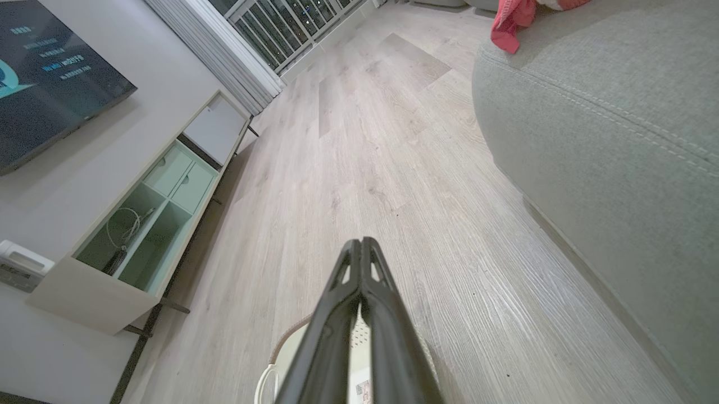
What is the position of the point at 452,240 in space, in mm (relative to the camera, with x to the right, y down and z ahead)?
(220, 89, 664)

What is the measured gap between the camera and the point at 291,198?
139.4 centimetres

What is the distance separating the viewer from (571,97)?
24.5cm

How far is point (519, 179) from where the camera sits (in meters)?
0.41

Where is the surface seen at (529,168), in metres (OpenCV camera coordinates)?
(0.213, -0.043, 0.348)

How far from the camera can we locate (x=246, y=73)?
11.680 ft

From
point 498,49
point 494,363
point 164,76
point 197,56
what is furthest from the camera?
point 197,56

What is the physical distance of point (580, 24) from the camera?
263mm

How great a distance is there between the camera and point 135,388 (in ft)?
3.88

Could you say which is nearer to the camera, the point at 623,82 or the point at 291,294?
the point at 623,82

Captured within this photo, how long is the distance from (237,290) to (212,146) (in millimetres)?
1333

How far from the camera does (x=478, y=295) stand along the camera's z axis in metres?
0.55

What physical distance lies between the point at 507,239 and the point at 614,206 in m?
0.38

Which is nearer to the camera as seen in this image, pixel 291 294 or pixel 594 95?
pixel 594 95

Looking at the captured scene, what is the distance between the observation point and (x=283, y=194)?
4.889 feet

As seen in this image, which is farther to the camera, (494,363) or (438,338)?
(438,338)

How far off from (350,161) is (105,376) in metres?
1.45

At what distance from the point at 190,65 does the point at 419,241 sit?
140.52 inches

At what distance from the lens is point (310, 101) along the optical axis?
8.029 ft

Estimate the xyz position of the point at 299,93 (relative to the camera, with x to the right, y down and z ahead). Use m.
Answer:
(-0.628, -1.161, 2.971)

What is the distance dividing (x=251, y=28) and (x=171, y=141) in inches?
109.91

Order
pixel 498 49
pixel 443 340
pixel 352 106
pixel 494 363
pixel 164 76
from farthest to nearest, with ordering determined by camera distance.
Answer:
1. pixel 164 76
2. pixel 352 106
3. pixel 443 340
4. pixel 494 363
5. pixel 498 49

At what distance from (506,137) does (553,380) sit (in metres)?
0.36
